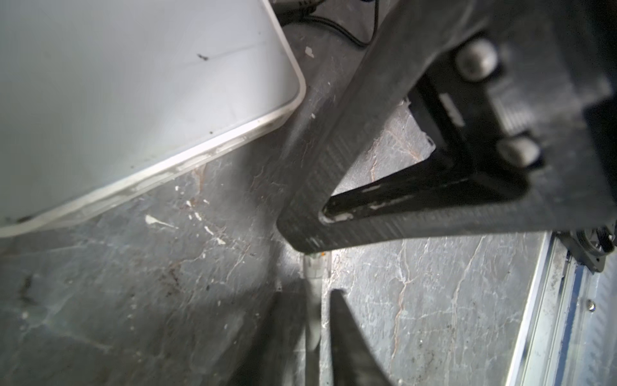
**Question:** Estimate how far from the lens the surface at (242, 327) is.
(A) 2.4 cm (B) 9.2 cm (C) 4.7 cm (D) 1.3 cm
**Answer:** B

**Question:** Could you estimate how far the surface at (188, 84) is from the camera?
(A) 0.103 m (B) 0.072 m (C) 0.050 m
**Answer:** B

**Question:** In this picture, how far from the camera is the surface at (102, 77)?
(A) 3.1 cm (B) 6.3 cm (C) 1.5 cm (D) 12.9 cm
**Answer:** B

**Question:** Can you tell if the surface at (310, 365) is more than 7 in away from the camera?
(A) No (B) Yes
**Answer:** A

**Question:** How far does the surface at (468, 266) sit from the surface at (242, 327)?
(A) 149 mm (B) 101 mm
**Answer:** A

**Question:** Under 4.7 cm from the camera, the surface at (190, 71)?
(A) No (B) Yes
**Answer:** A

